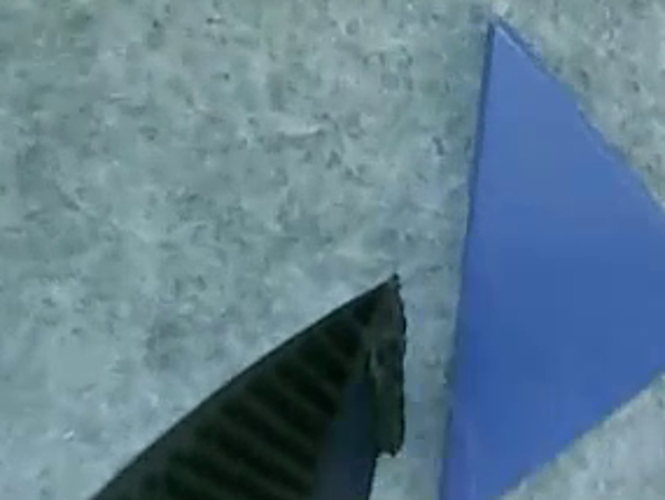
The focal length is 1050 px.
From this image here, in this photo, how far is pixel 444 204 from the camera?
5.47 inches

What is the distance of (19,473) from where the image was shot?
15.7cm

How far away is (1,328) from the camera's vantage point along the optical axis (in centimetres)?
15.5

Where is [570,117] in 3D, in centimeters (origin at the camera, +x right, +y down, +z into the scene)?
(3.0, -1.7, 13.2)

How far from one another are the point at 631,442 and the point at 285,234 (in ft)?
0.176

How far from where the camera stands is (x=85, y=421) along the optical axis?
15.4 centimetres

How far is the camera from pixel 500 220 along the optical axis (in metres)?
0.136

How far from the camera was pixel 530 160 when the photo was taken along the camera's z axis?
5.25 inches

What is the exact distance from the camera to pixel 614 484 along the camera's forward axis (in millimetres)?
139

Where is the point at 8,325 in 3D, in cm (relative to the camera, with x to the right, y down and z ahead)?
(-4.4, 1.0, 15.4)

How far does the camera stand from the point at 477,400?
14.0 centimetres

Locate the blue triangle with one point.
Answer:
(565,274)

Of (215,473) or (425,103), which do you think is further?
(425,103)

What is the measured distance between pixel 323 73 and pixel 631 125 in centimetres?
4.1

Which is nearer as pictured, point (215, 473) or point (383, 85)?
point (215, 473)

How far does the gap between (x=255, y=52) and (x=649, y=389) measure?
6.9cm

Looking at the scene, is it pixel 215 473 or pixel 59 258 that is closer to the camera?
pixel 215 473
